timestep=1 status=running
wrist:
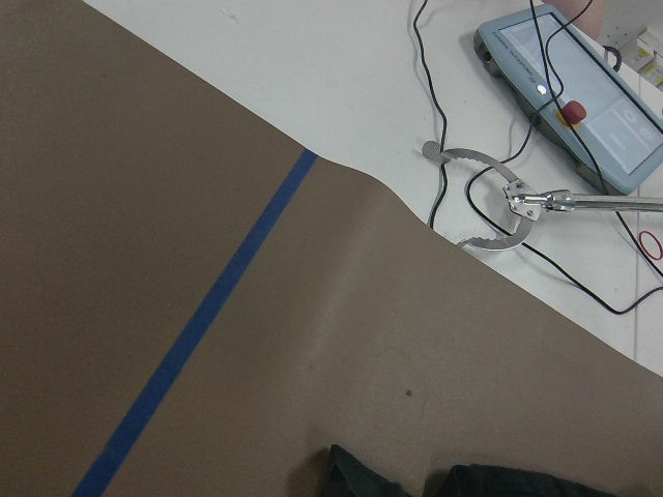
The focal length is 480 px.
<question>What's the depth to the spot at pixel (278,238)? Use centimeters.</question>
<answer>28.6 centimeters.</answer>
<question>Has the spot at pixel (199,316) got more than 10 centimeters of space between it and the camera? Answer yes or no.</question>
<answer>Yes.</answer>
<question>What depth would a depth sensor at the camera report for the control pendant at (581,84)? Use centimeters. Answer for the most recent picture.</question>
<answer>68.0 centimeters.</answer>
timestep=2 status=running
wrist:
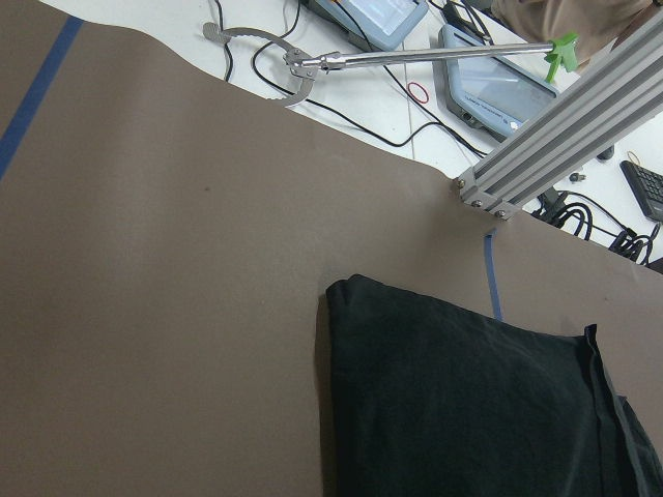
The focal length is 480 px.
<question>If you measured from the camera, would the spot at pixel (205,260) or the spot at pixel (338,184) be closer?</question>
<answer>The spot at pixel (205,260).</answer>
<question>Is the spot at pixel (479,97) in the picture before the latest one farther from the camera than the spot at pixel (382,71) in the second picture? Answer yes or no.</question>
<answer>No.</answer>
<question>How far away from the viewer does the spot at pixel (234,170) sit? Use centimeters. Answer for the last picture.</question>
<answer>36.7 centimeters.</answer>
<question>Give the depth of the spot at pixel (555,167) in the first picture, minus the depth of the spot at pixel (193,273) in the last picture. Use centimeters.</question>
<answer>30.9 centimeters.</answer>
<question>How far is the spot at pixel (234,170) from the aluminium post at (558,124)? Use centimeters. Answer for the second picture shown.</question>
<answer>27.2 centimeters.</answer>
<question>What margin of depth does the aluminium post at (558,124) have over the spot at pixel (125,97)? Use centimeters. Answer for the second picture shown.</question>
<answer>5.7 centimeters.</answer>
